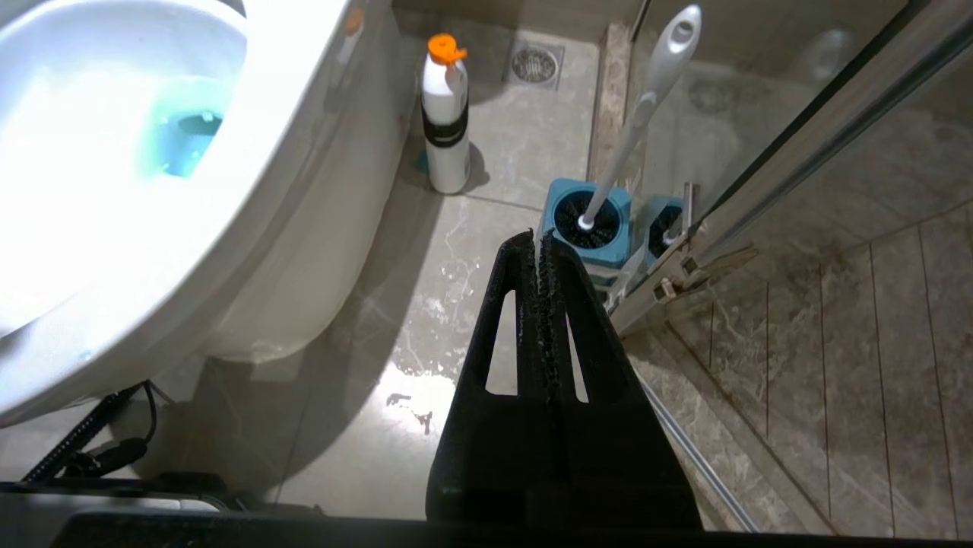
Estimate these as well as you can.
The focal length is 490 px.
The estimated width of the white bottle is 56 millimetres.
From the lens, the toilet brush is about 564 millimetres away.
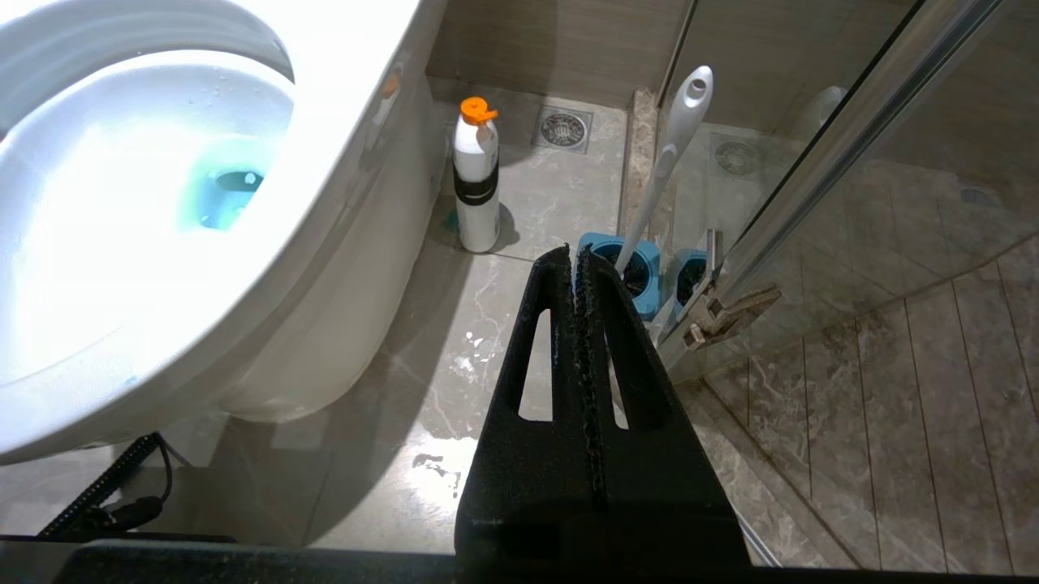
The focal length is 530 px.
From the lens, the white bottle is about 613 millimetres away.
